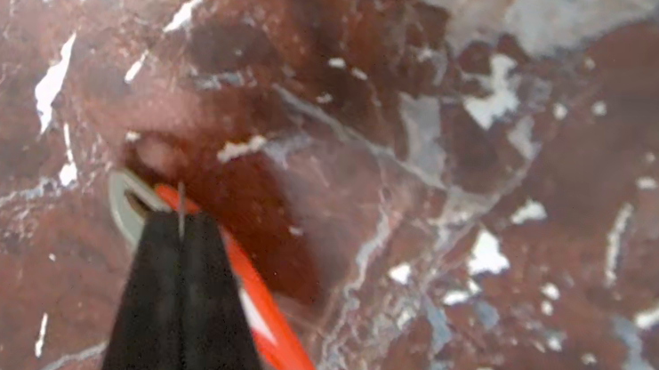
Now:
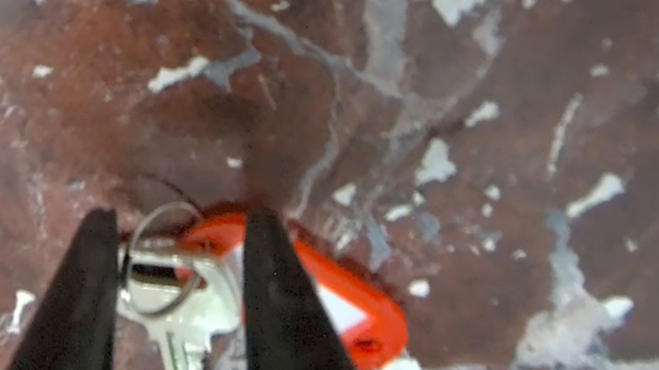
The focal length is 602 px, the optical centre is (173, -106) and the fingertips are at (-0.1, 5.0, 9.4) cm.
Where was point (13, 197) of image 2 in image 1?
[113, 237]
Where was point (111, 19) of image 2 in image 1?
[185, 99]
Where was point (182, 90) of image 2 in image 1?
[246, 162]
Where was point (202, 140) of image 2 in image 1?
[266, 207]
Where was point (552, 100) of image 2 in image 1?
[600, 207]
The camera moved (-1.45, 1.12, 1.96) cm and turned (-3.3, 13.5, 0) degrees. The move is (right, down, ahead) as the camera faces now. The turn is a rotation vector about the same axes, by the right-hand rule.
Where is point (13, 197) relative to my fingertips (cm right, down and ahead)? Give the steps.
Match in image 1: (113, 237)
Lens distortion: small
With the camera's turn undone = (113, 237) rotated by (3.3, -13.5, 0) degrees = (-32, 209)
Disparity in x = -32 - 13 = -45 px
Pixels from centre = -32 - 173 = -205 px
Depth = (focal length * move right - pixels from centre * move ahead) / disparity = (602 * (-1.45) - (-205) * 1.96) / (-45) = (-872.9 - (-401.8)) / (-45) = -471.1 / (-45) = 10.5 cm
Right of the camera ≈ -2.8 cm
Down from the camera ≈ 4.9 cm
From the fingertips = (right, down, depth) - fingertips = (-2.8, 4.9, 10.5) - (-0.1, 5.0, 9.4) = (-2.7, -0.1, 1.1) cm
Between the fingers? maybe
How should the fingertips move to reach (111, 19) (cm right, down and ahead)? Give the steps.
Match in image 1: (185, 99)
Lens distortion: small
With the camera's turn undone = (185, 99) rotated by (3.3, -13.5, 0) degrees = (42, 65)
Disparity in x = 42 - 111 = -69 px
Pixels from centre = 42 - 173 = -131 px
Depth = (focal length * move right - pixels from centre * move ahead) / disparity = (602 * (-1.45) - (-131) * 1.96) / (-69) = (-872.9 - (-256.76)) / (-69) = -616.14 / (-69) = 8.9 cm
Right of the camera ≈ -0.9 cm
Down from the camera ≈ 1.7 cm
From the fingertips = (right, down, depth) - fingertips = (-0.9, 1.7, 8.9) - (-0.1, 5.0, 9.4) = (-0.8, -3.3, -0.5) cm
Between the fingers? no
